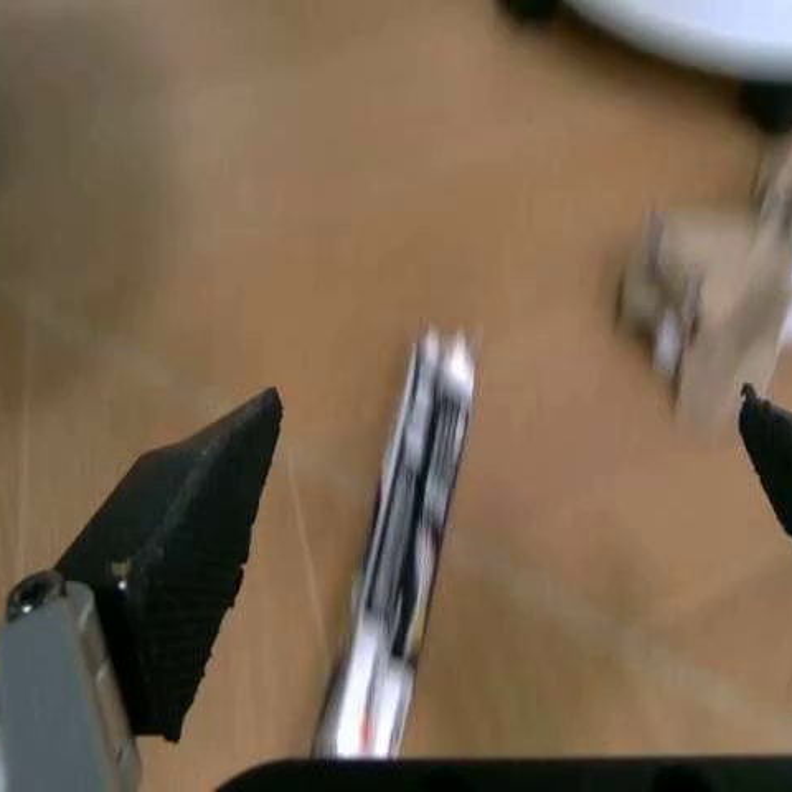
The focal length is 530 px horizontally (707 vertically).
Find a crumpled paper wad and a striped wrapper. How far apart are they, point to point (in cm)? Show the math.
Crumpled paper wad: at (738, 281), depth ≈ 30.6 cm
Striped wrapper: at (408, 563), depth ≈ 24.8 cm
Gap in the image plane ≈ 21.7 cm
Depth gap = 30.6 − 24.8 = 5.8 cm
Straight-line distance = √(gap in the image plane² + depth gap²) = √(21.7² + 5.8²) = 22.5 cm
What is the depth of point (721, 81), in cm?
43.6
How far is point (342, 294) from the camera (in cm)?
34.3
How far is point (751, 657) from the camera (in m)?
0.254
